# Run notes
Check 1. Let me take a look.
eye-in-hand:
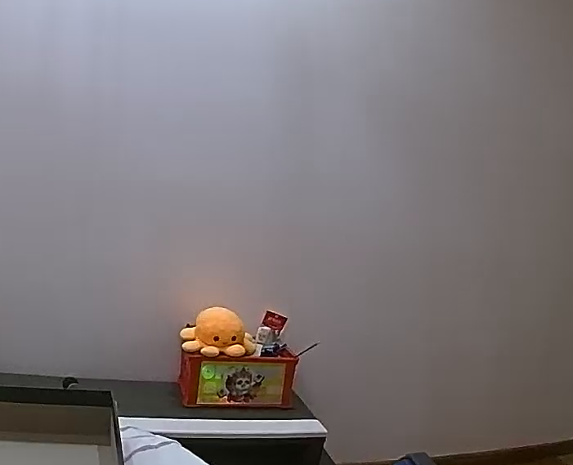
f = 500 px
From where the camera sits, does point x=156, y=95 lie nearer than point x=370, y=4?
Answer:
yes
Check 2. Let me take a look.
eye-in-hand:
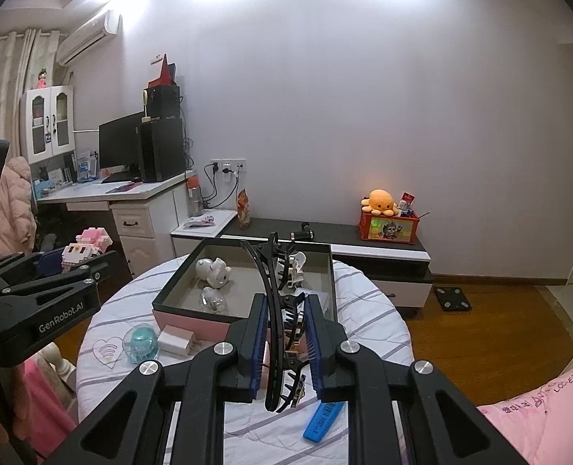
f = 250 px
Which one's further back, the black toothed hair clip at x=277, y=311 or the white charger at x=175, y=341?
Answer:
the white charger
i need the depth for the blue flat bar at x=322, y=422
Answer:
about 0.7ft
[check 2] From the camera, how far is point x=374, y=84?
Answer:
about 3.9ft
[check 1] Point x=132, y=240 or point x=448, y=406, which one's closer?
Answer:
point x=132, y=240
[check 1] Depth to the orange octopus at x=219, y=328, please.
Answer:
about 4.5ft
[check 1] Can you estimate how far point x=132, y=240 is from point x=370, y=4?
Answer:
about 3.9ft
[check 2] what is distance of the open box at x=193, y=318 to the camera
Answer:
about 1.1ft
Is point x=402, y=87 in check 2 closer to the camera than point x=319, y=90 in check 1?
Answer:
yes
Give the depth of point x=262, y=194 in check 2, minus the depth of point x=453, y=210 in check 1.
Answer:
-1.0ft
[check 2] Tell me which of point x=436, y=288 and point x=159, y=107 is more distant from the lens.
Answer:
point x=436, y=288
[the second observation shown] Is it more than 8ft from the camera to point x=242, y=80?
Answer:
no
